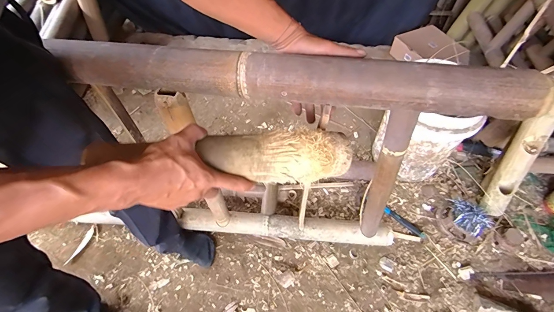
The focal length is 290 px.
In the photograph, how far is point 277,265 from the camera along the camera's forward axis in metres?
0.98

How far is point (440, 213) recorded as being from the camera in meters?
1.05

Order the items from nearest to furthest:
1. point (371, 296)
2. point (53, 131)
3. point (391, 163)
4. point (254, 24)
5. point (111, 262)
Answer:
1. point (254, 24)
2. point (53, 131)
3. point (391, 163)
4. point (371, 296)
5. point (111, 262)

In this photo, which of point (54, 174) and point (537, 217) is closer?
point (54, 174)

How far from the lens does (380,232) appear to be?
957mm

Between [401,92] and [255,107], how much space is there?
1.06 metres

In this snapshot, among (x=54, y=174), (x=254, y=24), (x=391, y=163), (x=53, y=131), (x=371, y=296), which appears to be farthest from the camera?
(x=371, y=296)

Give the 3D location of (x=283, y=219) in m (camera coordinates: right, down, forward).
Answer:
(0.024, 0.219, 0.995)

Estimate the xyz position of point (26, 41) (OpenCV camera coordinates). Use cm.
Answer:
(-36.0, -16.5, 41.4)

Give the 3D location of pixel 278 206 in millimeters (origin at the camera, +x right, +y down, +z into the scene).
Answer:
(4, 195, 1110)

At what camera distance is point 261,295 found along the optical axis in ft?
3.05

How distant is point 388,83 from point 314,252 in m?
0.74

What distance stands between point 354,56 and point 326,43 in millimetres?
48

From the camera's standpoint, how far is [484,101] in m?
0.39

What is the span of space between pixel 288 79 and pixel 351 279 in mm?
763

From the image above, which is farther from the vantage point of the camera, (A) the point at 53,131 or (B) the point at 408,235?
(B) the point at 408,235

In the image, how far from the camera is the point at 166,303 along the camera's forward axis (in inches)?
36.40

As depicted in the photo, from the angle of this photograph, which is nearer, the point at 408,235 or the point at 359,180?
the point at 408,235

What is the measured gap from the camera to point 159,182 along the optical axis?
0.32 meters

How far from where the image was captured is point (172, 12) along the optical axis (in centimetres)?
143.6

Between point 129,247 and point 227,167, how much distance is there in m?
0.86

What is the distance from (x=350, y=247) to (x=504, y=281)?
48.3 cm

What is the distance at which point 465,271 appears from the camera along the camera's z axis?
94.8cm
